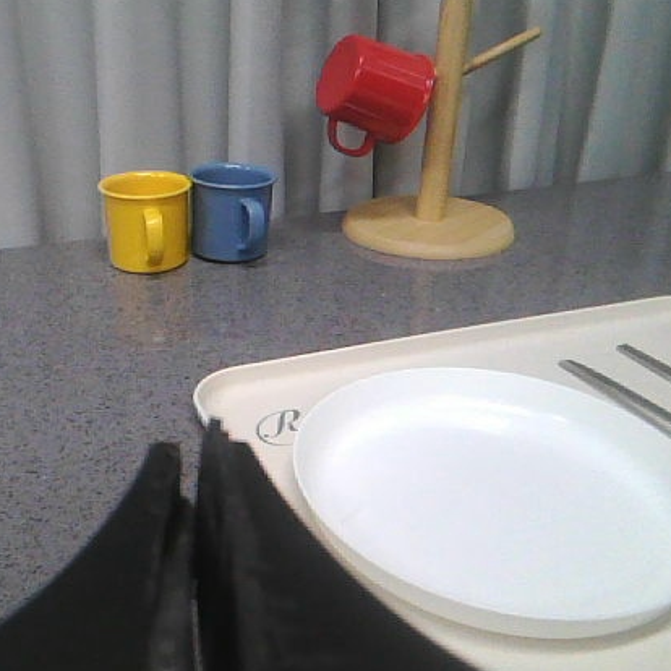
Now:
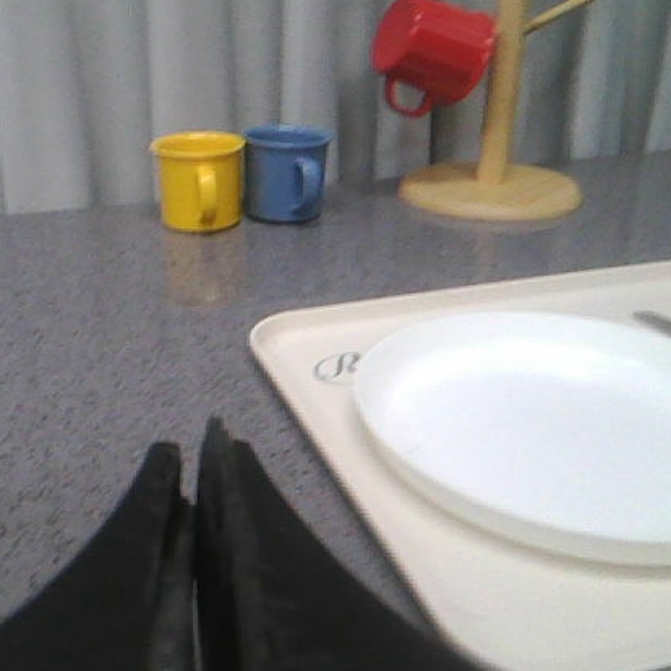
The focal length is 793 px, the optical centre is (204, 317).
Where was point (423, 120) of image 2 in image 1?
[366, 158]
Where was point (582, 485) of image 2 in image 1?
[507, 555]
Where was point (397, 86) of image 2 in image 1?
[340, 127]
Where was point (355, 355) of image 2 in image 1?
[296, 413]
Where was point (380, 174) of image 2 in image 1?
[325, 207]
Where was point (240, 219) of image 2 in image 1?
[187, 259]
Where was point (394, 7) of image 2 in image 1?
[338, 48]
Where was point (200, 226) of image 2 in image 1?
[147, 267]
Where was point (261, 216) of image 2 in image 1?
[208, 256]
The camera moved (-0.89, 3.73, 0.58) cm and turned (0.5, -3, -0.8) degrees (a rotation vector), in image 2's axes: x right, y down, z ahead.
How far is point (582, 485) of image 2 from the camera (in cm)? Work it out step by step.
In image 1: (507, 555)
Lens distortion: small
With the camera's turn undone = (507, 555) rotated by (-0.5, 3, 0.8) degrees = (553, 572)
Parallax in y = 572 - 485 = 87 px
Pixels from centre = 572 - 317 = 255 px
Depth = (focal length · move down - pixels from centre · move ahead) / parallax = (793 · 3.73 - 255 · 0.58) / 87 = (2957.89 - 147.9) / 87 = 2809.99 / 87 = 32.3 cm
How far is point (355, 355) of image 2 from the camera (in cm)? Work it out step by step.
In image 1: (296, 413)
Lens distortion: small
With the camera's turn undone = (296, 413) rotated by (-0.5, 3, 0.8) degrees = (337, 422)
Parallax in y = 422 - 355 = 67 px
Pixels from centre = 422 - 317 = 105 px
Depth = (focal length · move down - pixels from centre · move ahead) / parallax = (793 · 3.73 - 105 · 0.58) / 67 = (2957.89 - 60.9) / 67 = 2896.99 / 67 = 43.2 cm
